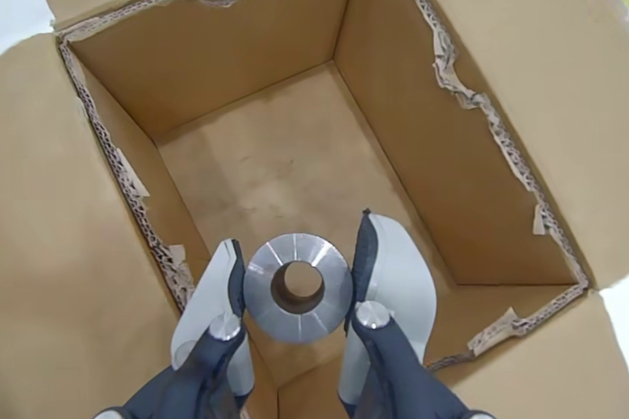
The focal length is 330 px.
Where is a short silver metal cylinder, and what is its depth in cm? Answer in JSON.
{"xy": [289, 317], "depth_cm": 10.6}
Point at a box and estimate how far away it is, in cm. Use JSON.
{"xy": [255, 66], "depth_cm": 31.4}
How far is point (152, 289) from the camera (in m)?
0.177
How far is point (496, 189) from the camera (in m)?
0.234
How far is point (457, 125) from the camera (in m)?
0.241
